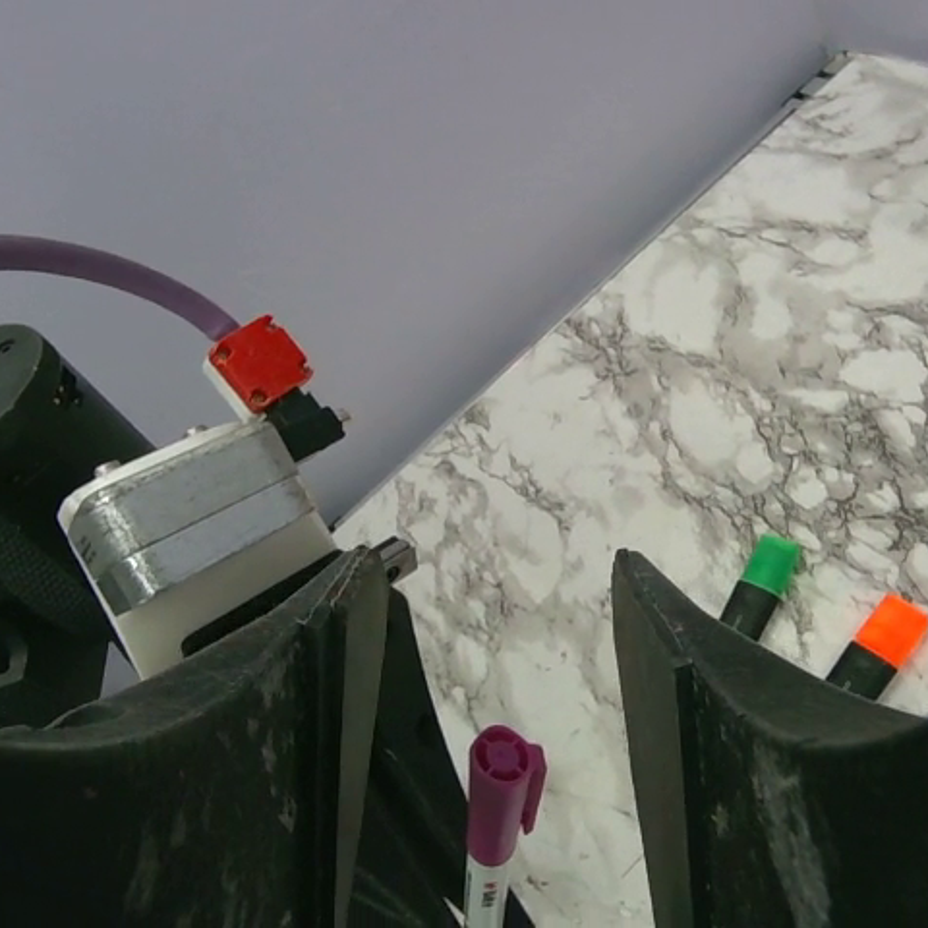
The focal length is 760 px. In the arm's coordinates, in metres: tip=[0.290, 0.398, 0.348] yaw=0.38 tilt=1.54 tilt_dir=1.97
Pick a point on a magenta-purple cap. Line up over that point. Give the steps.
Magenta-purple cap: pixel (505, 764)
Spot straight below the gripper: (824, 865)
Gap right in the picture ≈ -0.007 m
Gap up in the picture ≈ -0.033 m, ignoring height (the point only appears above the landing spot because of the viewpoint)
Picture right, in the arm's axes = (cos(yaw), sin(yaw)) = (cos(0.38), sin(0.38)) = (0.929, 0.371)
Picture up, in the arm's axes = (-sin(yaw), cos(yaw)) = (-0.371, 0.929)
Move = gap right · picture right + gap up · picture up = -0.007 · (0.929, 0.371) + (-0.033) · (-0.371, 0.929) = (0.006, -0.033) m
New position = tip + move = (0.290, 0.398) + (0.006, -0.033) = (0.296, 0.365) m
Distance to move = √(0.006² + (-0.033)²) = 0.034 m
Lined up before the move (within 0.02 m)? 0.034 ≥ 0.02, so no
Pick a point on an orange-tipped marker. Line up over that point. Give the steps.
Orange-tipped marker: pixel (882, 646)
Spot straight below the gripper: (824, 865)
Gap right in the picture ≈ 0.057 m
Gap up in the picture ≈ 0.097 m
Picture right, in the arm's axes = (cos(yaw), sin(yaw)) = (cos(0.38), sin(0.38)) = (0.929, 0.371)
Picture up, in the arm's axes = (-sin(yaw), cos(yaw)) = (-0.371, 0.929)
Move = gap right · picture right + gap up · picture up = 0.057 · (0.929, 0.371) + 0.097 · (-0.371, 0.929) = (0.017, 0.111) m
New position = tip + move = (0.290, 0.398) + (0.017, 0.111) = (0.307, 0.509) m
Distance to move = √(0.017² + 0.111²) = 0.112 m
Lined up before the move (within 0.02 m)? 0.112 ≥ 0.02, so no
